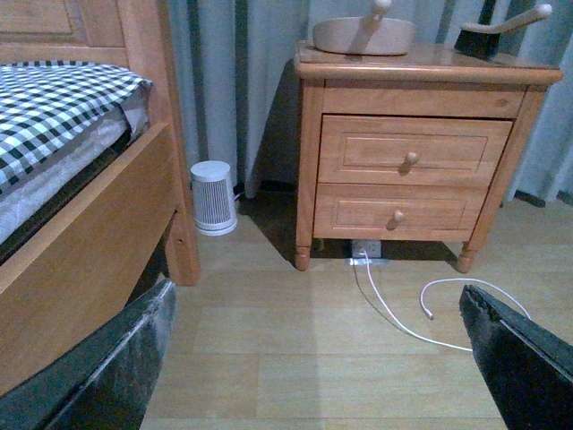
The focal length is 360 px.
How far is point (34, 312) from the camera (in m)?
0.311
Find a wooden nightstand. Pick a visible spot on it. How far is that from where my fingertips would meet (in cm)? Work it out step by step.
Where the fingertips would meet: pixel (317, 295), depth ≈ 10.2 cm
Wooden nightstand: pixel (414, 138), depth ≈ 73.6 cm
Ahead = object depth − fingertip depth = 73.6 − 10.2 = 63.4 cm
Right of the fingertips ≈ 25.7 cm
Down from the fingertips ≈ -18.9 cm
Straight-line distance = √(ahead² + right² + down²) = √(63.4² + 25.7² + (-18.9)²) = 71.0 cm
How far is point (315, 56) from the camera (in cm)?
71.9
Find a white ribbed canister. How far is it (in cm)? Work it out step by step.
Pixel: (213, 197)
Edges: (207, 161), (217, 234)
Size in the image = √((217 − 207)² + (234 − 161)²) = 74 px
True size ≈ 21.7 cm
Distance from the camera = focal length × true size ÷ size in the image = 360 × 21.7 ÷ 74 = 105.6 cm
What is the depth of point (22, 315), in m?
0.298
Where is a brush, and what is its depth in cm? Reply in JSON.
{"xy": [478, 40], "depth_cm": 77.1}
